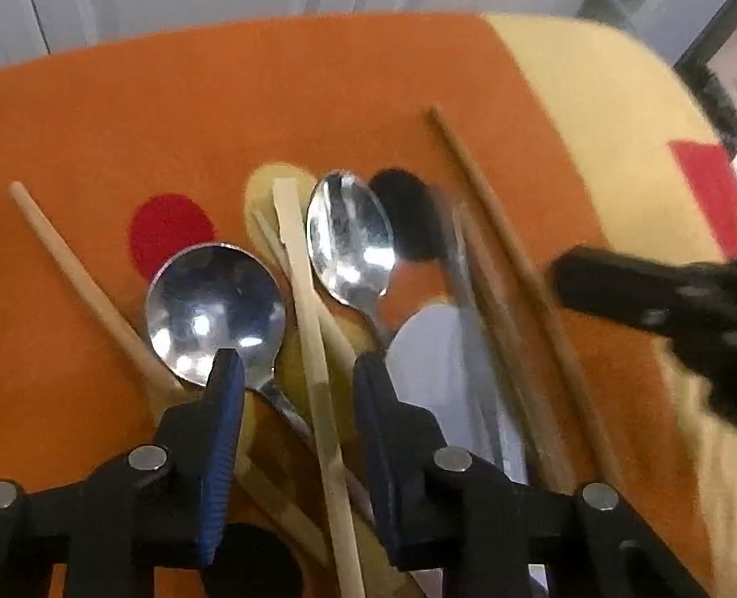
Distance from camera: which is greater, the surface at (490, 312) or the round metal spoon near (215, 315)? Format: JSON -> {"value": "surface at (490, 312)"}
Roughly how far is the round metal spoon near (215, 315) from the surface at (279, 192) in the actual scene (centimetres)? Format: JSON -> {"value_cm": 4.9}
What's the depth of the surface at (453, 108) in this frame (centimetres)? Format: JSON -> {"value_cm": 19.9}
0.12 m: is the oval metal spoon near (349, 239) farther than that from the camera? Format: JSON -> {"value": true}
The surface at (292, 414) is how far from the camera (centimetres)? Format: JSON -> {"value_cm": 14.1}
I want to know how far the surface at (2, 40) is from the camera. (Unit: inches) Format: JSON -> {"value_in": 18.1}
